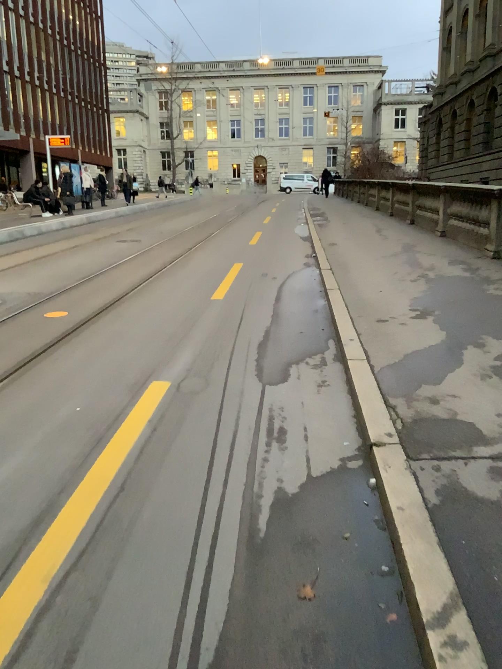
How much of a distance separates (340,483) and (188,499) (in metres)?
0.75

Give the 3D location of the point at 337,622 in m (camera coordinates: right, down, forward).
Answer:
(0.30, 1.01, 1.90)

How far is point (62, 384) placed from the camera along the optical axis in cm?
420

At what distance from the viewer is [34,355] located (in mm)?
4941

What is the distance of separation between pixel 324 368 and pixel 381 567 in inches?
91.8

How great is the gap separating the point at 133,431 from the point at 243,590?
1.53 m

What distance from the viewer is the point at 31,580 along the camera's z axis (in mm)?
2135

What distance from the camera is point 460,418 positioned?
3.22 meters

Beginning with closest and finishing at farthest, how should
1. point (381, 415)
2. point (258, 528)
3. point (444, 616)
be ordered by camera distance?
point (444, 616), point (258, 528), point (381, 415)

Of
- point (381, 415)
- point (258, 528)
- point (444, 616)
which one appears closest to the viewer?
point (444, 616)

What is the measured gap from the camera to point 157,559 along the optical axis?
2.24 m

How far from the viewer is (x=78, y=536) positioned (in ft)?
7.87

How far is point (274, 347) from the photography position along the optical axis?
16.2ft

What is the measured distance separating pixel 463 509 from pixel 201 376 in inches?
93.4

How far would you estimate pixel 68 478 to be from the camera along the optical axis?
2.87 m

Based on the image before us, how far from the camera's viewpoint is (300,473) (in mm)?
2871

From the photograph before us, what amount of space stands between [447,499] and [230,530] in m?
0.96

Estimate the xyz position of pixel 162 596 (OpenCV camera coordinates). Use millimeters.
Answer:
(-322, 987, 2043)

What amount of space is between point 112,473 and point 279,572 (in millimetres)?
1143

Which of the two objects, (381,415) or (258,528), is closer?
(258,528)

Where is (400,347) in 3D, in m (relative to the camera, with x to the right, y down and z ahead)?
(1.21, 0.16, 4.49)
